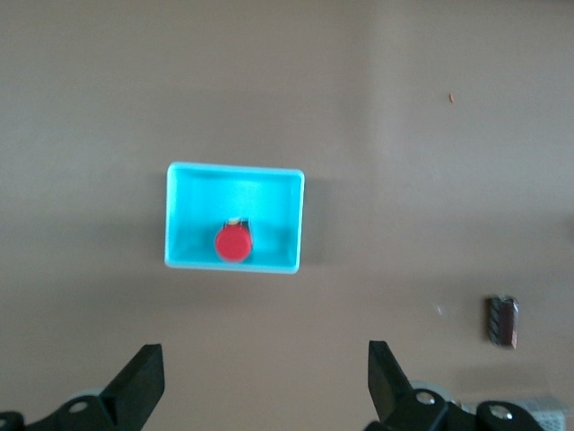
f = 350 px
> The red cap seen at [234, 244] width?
3.7 cm.
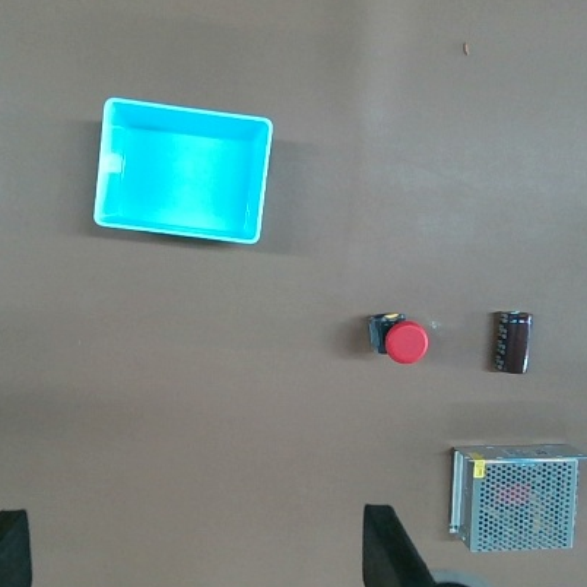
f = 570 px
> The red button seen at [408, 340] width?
3.8 cm.
